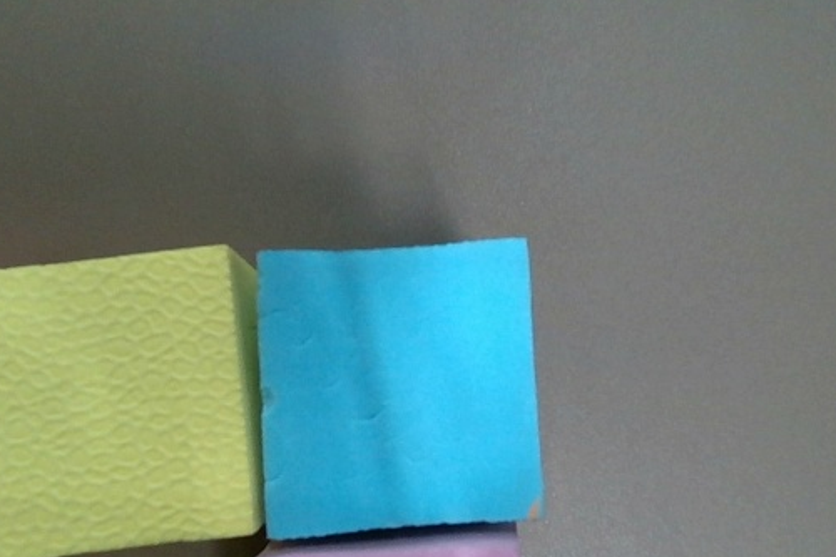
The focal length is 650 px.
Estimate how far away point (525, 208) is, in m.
0.201
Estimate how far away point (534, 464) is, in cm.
13.7
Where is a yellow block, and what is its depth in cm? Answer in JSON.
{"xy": [101, 377], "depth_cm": 12.8}
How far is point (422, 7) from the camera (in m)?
0.203
